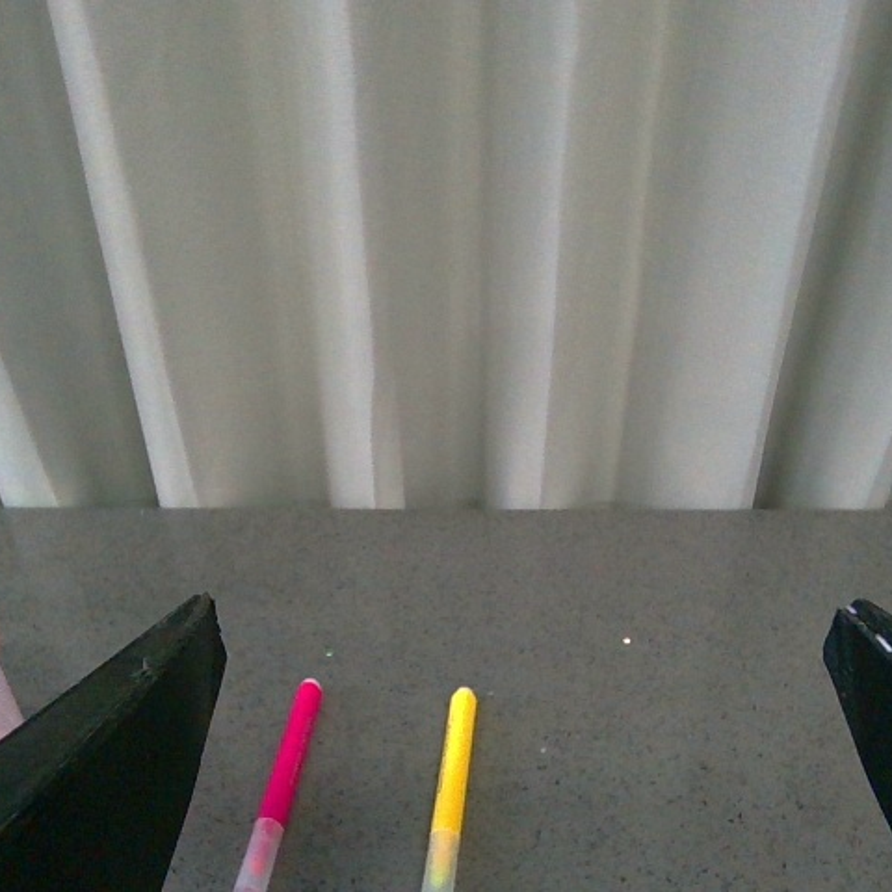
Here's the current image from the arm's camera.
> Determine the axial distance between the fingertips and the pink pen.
19.7 cm or so.
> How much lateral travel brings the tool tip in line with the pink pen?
9.8 cm to the left, more or less.
